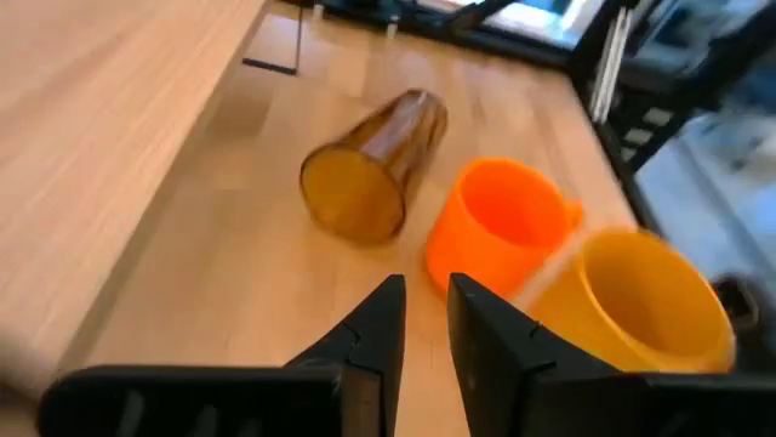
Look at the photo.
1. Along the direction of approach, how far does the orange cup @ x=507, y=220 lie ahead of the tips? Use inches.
8
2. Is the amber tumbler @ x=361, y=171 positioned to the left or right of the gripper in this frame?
left
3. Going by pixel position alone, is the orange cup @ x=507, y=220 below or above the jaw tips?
above
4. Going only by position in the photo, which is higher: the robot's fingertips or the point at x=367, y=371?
the robot's fingertips
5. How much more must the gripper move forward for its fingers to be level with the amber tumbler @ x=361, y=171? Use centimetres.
18
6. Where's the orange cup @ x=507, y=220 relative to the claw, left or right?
right
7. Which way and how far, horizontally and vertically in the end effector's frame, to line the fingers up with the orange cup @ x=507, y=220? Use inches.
right 3 and down 2
